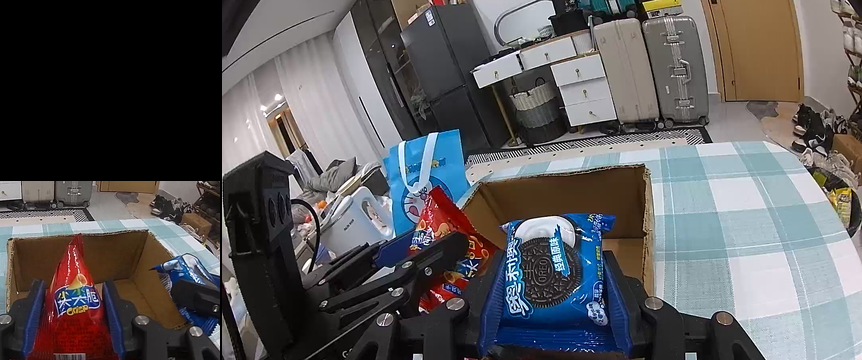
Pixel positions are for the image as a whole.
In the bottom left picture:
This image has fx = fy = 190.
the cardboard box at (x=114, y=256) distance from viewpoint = 37.7 cm.
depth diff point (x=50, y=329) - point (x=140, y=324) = 2.1 cm.
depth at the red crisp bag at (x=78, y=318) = 10.2 cm.
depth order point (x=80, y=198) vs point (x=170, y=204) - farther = Point (x=170, y=204).
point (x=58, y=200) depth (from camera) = 202.5 cm.
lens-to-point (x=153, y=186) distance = 299.4 cm.
